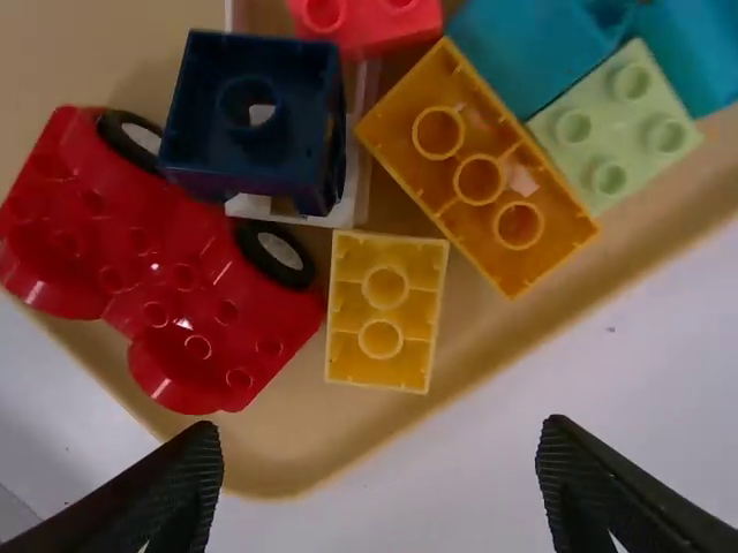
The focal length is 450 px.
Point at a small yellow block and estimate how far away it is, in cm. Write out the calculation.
Pixel: (385, 310)
Endpoints: (373, 386), (392, 235)
Size in the image = √((392 - 373)² + (386 - 235)²) = 152 px
Physical size ≈ 4.6 cm
Depth = focal length · physical size / size in the image = 450 · 4.6 / 152 = 13.6 cm
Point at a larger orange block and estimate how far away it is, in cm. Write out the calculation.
Pixel: (483, 151)
Endpoints: (398, 83), (556, 264)
Size in the image = √((556 - 398)² + (264 - 83)²) = 240 px
Physical size ≈ 6.3 cm
Depth = focal length · physical size / size in the image = 450 · 6.3 / 240 = 11.8 cm
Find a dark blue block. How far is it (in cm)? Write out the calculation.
Pixel: (206, 172)
Endpoints: (249, 193), (263, 37)
Size in the image = √((263 - 249)² + (193 - 37)²) = 157 px
Physical size ≈ 3.3 cm
Depth = focal length · physical size / size in the image = 450 · 3.3 / 157 = 9.5 cm
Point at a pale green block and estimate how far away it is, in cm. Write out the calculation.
Pixel: (629, 111)
Endpoints: (581, 80), (652, 177)
Size in the image = √((652 - 581)² + (177 - 80)²) = 120 px
Physical size ≈ 3.0 cm
Depth = focal length · physical size / size in the image = 450 · 3.0 / 120 = 11.2 cm
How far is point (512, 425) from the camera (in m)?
0.166
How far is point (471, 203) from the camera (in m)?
0.117
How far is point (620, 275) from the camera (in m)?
0.141
